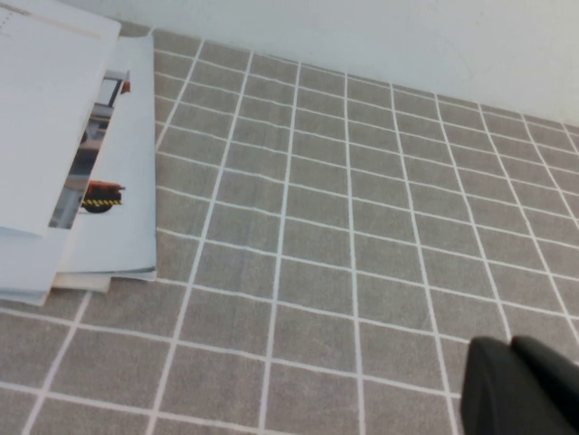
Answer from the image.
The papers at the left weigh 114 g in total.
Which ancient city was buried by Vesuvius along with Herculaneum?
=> Pompeii
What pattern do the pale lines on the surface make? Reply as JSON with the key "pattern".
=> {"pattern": "grid"}
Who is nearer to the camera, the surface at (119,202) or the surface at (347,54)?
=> the surface at (119,202)
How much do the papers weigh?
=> 114 g
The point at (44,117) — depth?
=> 354 mm
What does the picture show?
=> A grey tiled surface with white grout lines, some overlapping papers at the left, a pale wall behind, and part of a dark gripper at the lower right.
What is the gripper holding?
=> Nothing visible
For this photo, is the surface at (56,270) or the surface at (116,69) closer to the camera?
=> the surface at (56,270)
